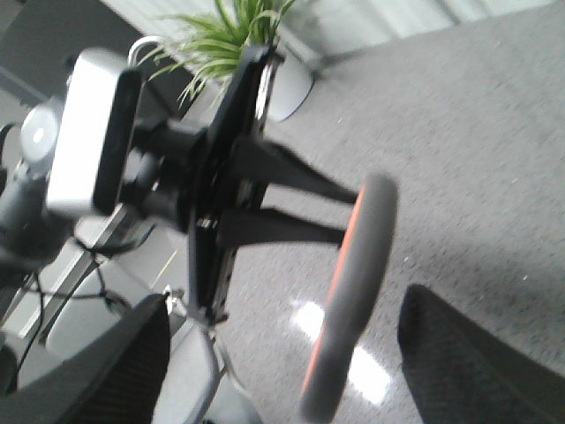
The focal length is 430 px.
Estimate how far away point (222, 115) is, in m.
0.243
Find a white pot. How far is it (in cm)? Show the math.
Pixel: (293, 79)
Opposite edges: (281, 120), (299, 61)
Size in the image = sqrt((299 - 281)^2 + (120 - 61)^2) = 62 px
Actual size: about 14.6 cm
Depth = focal length * actual size / size in the image = 430 * 14.6 / 62 = 101.3 cm
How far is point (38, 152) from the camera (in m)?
0.258
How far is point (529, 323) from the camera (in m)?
0.356
